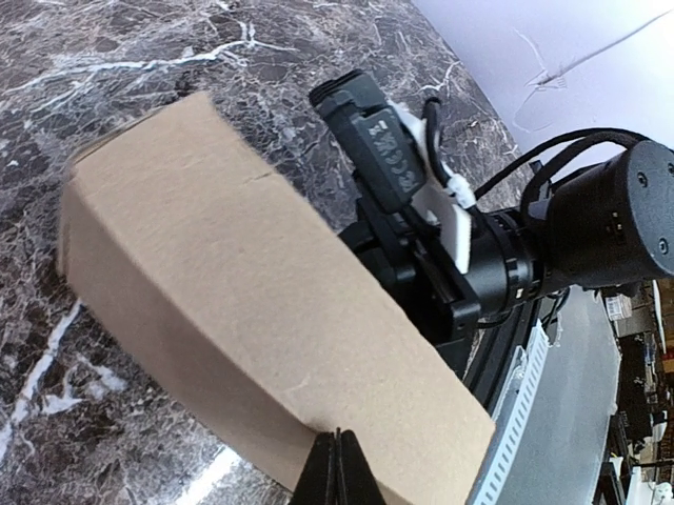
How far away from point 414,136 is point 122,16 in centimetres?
22.8

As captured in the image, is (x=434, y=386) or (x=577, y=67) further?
(x=577, y=67)

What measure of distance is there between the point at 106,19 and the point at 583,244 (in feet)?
1.027

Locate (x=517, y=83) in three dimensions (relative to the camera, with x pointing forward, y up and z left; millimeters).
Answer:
(537, 304, -338)

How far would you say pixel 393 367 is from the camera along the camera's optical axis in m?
0.126

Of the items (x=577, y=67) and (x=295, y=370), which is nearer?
(x=295, y=370)

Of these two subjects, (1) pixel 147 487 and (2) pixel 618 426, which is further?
(2) pixel 618 426

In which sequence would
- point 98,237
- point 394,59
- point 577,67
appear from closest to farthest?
point 98,237 < point 394,59 < point 577,67

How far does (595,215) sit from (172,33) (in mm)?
280

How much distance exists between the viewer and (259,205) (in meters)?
0.116

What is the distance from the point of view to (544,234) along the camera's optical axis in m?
0.158

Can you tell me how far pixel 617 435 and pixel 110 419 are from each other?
0.862m

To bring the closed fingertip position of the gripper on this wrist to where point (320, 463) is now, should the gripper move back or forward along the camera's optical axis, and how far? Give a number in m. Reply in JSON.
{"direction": "back", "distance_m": 0.019}

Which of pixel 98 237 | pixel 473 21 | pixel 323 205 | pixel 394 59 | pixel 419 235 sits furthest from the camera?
pixel 473 21

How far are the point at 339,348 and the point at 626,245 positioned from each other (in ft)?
0.378

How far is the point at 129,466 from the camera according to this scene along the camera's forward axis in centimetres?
13.2

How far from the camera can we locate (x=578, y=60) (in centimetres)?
44.6

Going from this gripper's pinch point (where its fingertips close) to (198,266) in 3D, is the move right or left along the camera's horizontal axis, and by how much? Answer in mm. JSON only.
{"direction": "left", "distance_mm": 40}

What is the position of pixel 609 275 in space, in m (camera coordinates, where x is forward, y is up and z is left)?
(0.122, -0.009, -0.119)

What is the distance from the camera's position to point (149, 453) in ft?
0.459

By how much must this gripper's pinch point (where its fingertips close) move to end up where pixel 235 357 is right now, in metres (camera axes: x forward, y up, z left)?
(0.003, 0.025, 0.028)

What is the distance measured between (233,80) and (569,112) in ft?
1.910

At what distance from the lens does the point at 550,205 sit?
5.96 inches

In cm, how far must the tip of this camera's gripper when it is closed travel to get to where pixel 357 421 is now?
2.0

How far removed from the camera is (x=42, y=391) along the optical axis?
0.120 metres

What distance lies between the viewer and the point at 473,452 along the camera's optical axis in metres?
0.132

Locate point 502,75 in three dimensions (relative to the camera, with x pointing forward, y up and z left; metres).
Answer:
(0.543, 0.320, -0.313)
